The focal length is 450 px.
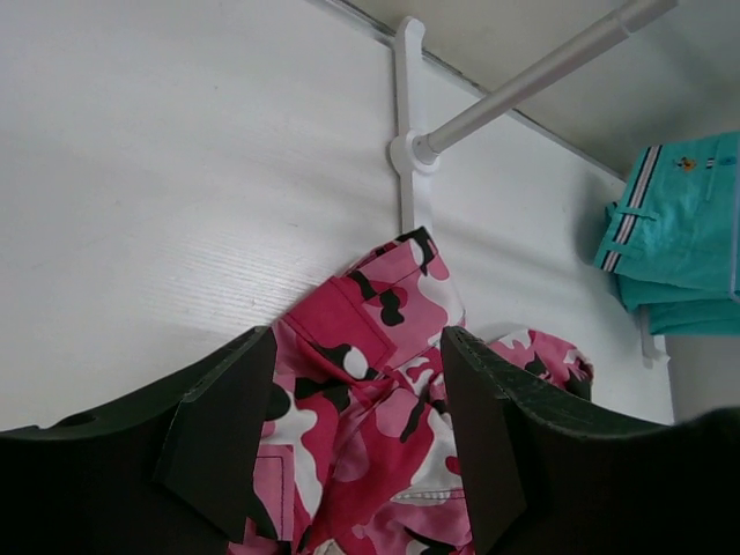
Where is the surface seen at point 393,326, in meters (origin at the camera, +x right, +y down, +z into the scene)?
(0.019, 0.040, 0.431)

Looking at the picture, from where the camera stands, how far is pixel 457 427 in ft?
0.402

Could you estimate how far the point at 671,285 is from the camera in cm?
64.0

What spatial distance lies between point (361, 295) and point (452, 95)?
0.356 meters

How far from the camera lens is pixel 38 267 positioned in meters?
0.317

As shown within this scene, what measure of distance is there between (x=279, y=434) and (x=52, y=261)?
20.8 cm

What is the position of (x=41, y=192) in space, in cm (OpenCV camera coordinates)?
(-24.3, -6.7, 32.8)

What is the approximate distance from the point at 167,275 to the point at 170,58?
203 millimetres

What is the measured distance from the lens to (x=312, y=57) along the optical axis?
496mm

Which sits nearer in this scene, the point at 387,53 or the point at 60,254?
the point at 60,254

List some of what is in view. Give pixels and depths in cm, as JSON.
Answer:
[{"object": "trousers", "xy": [382, 382], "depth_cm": 39.7}]

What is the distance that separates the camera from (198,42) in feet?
1.390

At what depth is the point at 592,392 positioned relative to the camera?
24.96 inches

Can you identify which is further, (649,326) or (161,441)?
(649,326)

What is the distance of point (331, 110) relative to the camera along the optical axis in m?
0.493

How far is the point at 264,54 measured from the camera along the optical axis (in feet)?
1.514

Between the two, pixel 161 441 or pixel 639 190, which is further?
pixel 639 190

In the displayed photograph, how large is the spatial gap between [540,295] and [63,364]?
0.546m
